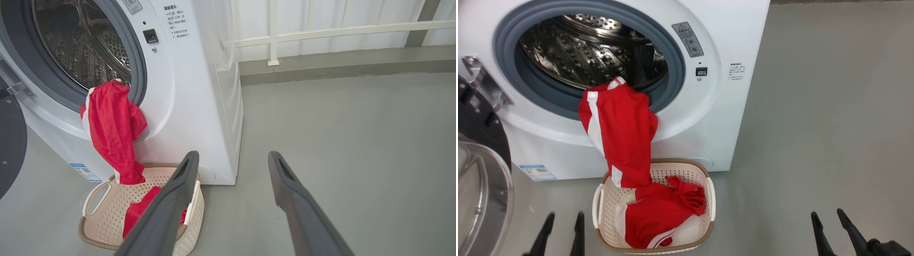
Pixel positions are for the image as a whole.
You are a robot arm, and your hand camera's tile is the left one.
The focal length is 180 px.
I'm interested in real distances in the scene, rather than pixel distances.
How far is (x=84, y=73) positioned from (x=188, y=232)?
2.000 feet

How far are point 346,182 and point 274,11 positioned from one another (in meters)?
0.918

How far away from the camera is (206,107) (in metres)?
0.374

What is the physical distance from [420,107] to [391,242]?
0.623 m

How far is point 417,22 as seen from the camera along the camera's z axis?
830 millimetres

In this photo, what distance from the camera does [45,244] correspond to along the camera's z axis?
52.1 centimetres

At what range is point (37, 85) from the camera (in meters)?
0.404

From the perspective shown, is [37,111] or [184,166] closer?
[184,166]

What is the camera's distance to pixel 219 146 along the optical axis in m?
0.441

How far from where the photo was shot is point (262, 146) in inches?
26.71

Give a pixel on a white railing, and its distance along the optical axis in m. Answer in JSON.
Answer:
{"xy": [320, 32], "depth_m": 0.992}

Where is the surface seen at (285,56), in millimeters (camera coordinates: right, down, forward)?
(395, -486, 1199)

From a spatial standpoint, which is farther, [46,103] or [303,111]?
[303,111]

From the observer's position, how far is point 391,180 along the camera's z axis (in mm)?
483

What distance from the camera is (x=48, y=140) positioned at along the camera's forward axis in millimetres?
524

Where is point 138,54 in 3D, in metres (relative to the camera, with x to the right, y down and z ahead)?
(-0.170, -0.140, 0.332)

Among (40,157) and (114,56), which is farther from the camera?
(40,157)

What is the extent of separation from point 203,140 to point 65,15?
592 mm
